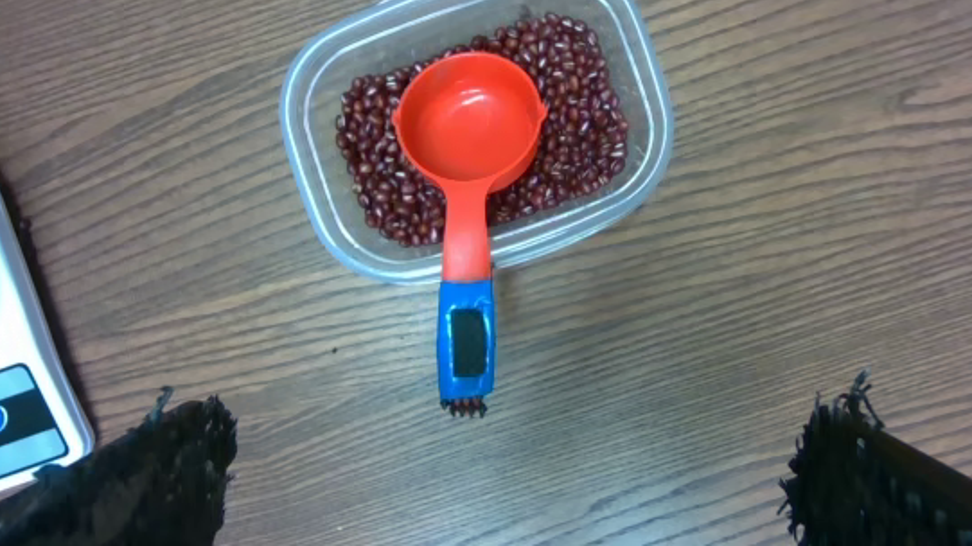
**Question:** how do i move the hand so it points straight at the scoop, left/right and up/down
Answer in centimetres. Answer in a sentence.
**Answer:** Centering the claw on the scoop means moving it 2.4 centimetres to the left and 0.3 centimetres up.

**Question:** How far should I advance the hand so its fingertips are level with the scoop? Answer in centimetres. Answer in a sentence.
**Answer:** Projected onto the approach axis, the distance from the fingertips to the scoop comes to 20.0 centimetres.

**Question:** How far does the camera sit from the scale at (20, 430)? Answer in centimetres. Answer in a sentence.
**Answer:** In camera coordinates, the scale has a depth of 30.9 centimetres.

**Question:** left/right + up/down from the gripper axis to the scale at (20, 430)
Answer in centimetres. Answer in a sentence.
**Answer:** The sideways and vertical offset from the gripper's axis to the scale at (20, 430) is 26.9 centimetres to the left and 16.0 centimetres down.

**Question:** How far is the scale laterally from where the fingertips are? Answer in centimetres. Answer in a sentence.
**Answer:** The side-to-side move that centers the gripper on the scale is 26.9 centimetres to the left.

